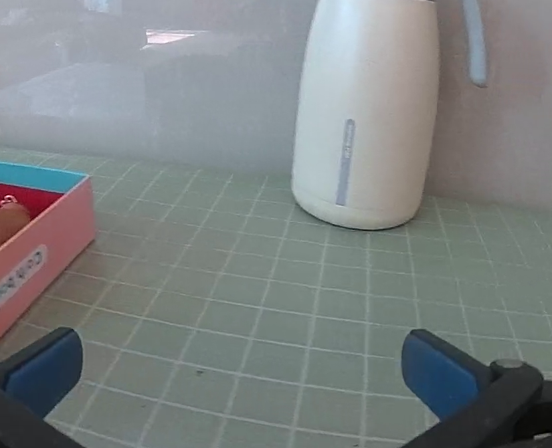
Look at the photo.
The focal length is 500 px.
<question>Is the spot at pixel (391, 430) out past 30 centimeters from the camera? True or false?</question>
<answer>False.</answer>
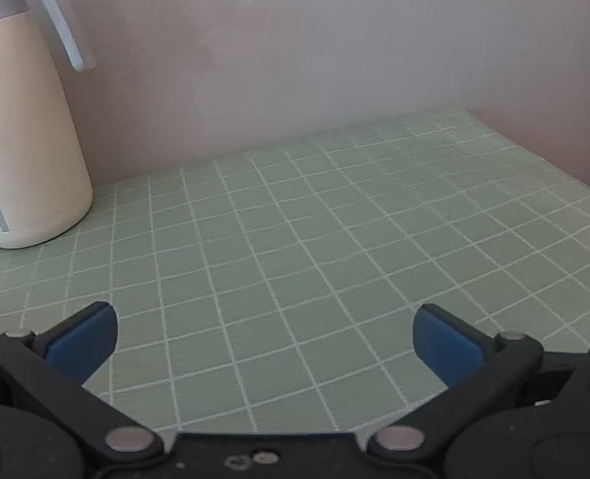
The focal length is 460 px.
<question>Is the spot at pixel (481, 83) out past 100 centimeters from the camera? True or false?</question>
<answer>False.</answer>
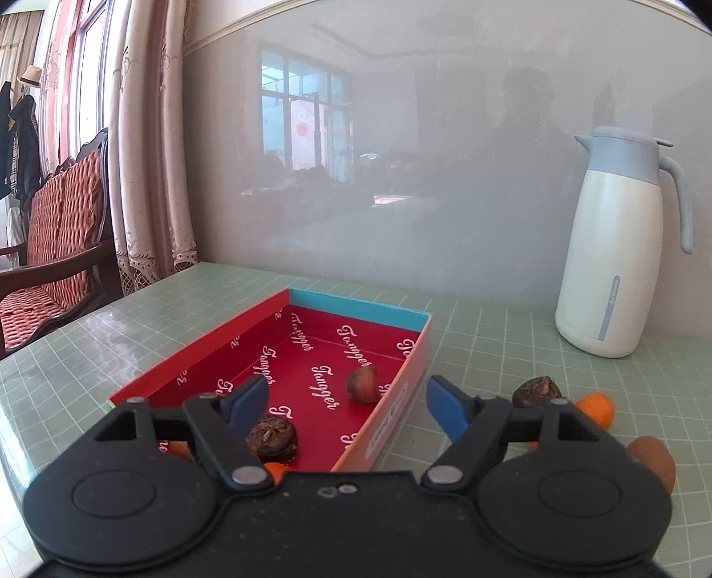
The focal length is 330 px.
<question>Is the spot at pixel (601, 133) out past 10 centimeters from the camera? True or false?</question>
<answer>True.</answer>
